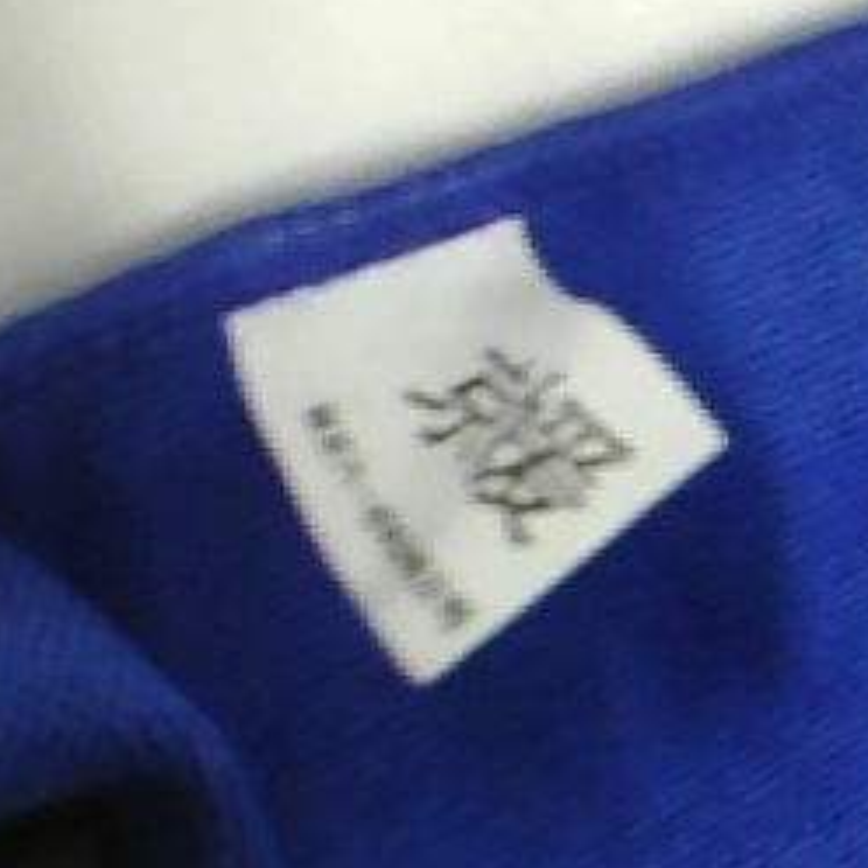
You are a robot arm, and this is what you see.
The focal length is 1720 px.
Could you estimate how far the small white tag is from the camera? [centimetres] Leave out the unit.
12
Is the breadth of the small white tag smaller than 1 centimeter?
No.
